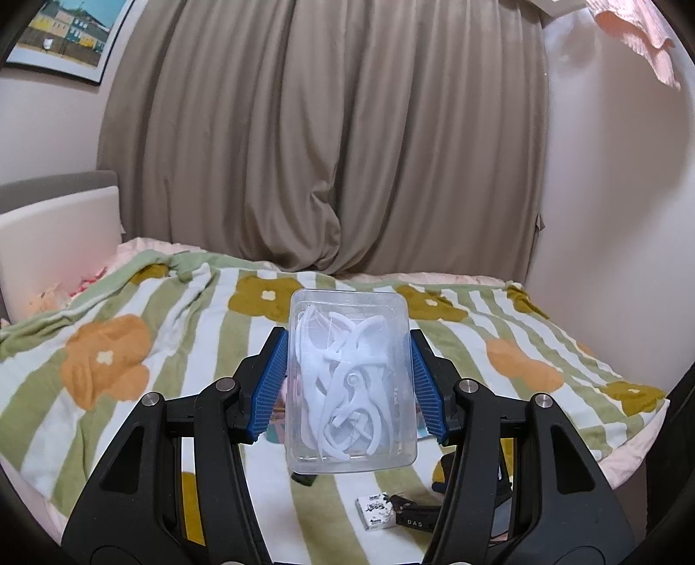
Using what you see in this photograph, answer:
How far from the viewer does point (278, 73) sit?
0.827 m

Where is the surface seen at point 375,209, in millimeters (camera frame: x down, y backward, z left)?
(-222, -1036, -108)

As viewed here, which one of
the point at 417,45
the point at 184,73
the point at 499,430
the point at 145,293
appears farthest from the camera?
the point at 417,45

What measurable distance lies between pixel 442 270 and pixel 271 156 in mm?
945

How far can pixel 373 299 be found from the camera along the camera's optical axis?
0.403ft

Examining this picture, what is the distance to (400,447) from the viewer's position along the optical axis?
0.095 metres

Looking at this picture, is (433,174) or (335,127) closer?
(335,127)

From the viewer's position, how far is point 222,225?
101.7 cm

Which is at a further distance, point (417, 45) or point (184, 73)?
point (417, 45)

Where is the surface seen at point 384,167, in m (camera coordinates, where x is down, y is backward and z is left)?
(-0.379, -0.986, -0.140)

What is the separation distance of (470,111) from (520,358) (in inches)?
42.55

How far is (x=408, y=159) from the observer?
1058mm

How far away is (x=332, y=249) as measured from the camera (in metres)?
1.074

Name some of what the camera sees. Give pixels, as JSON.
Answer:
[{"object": "clear plastic case", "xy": [352, 382]}]

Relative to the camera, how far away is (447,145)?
1075mm

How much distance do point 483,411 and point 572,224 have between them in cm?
142.2

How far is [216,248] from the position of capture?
1038mm

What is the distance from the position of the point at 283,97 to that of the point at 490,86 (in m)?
0.998
